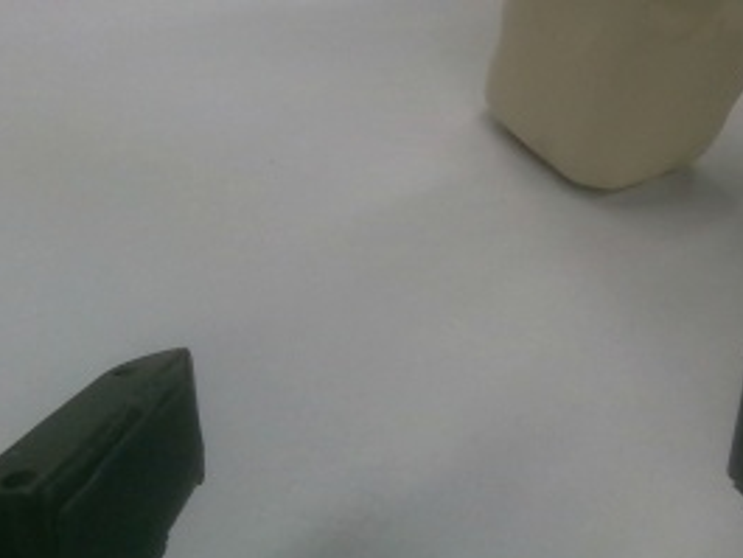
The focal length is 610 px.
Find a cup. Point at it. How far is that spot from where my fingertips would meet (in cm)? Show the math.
Where the fingertips would meet: at (462, 371), depth ≈ 11.2 cm
Cup: at (629, 85), depth ≈ 20.1 cm
Forward = object depth - fingertip depth = 20.1 - 11.2 = 8.9 cm
Right of the fingertips ≈ 6.4 cm
Down from the fingertips ≈ -9.0 cm
Straight-line distance = sqrt(forward^2 + right^2 + down^2) = sqrt(8.9^2 + 6.4^2 + (-9.0)^2) = 14.2 cm
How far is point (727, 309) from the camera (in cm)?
20.7
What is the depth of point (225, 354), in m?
0.165
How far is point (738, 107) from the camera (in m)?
0.312
